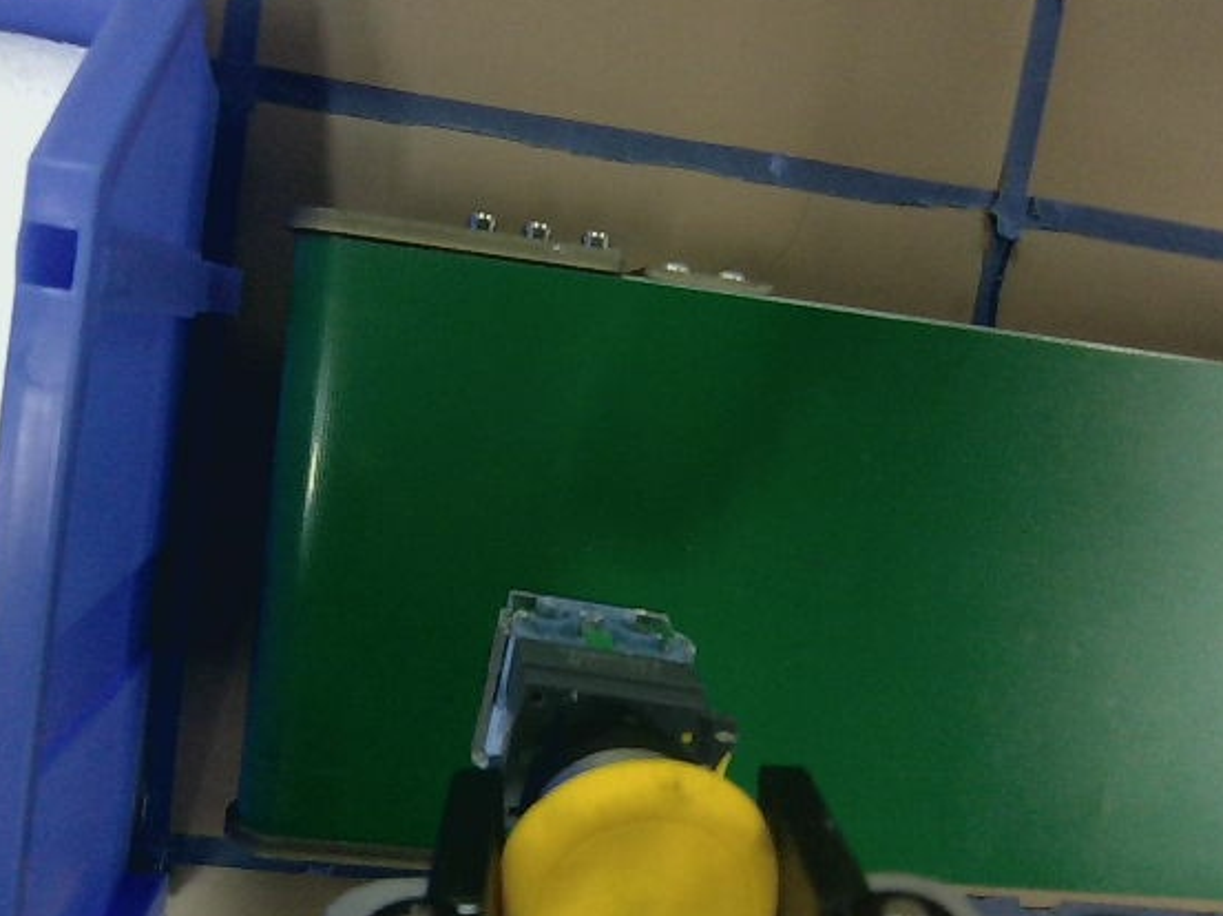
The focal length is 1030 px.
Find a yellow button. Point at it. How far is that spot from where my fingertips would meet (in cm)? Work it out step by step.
Where the fingertips would meet: at (627, 834), depth ~ 16.0 cm
Yellow button: at (642, 866), depth ~ 12.7 cm
Forward = object depth - fingertip depth = 12.7 - 16.0 = -3.3 cm
Right of the fingertips ~ -0.1 cm
Down from the fingertips ~ -0.8 cm
Straight-line distance = sqrt(forward**2 + right**2 + down**2) = sqrt((-3.3)**2 + (-0.1)**2 + (-0.8)**2) = 3.4 cm
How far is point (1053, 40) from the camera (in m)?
0.326
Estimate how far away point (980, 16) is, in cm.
32.2
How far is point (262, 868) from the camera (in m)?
0.328
